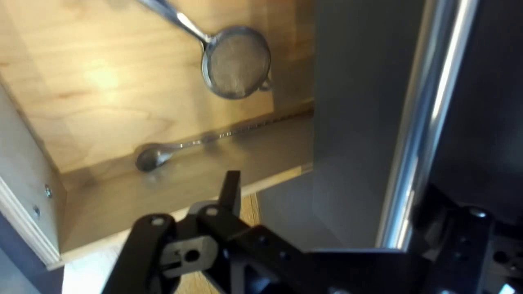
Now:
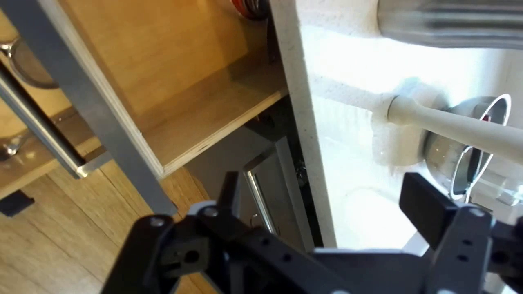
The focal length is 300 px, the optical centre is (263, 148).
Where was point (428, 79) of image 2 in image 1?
out of view
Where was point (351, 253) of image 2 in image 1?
on the gripper
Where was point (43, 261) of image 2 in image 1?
hidden
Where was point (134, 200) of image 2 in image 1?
hidden
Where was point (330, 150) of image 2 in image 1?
out of view
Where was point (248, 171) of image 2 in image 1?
hidden
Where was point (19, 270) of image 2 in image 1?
hidden
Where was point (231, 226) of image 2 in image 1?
on the gripper
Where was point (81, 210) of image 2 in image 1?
hidden
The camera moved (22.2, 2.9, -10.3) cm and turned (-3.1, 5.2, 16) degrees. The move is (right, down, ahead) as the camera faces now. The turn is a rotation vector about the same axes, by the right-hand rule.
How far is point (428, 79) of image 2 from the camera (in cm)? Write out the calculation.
In image 1: out of view, so can't triangulate
Estimated depth ~ 41.7 cm
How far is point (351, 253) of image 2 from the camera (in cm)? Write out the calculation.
In image 1: it moves with the camera, so can't triangulate
Estimated depth ~ 9.3 cm
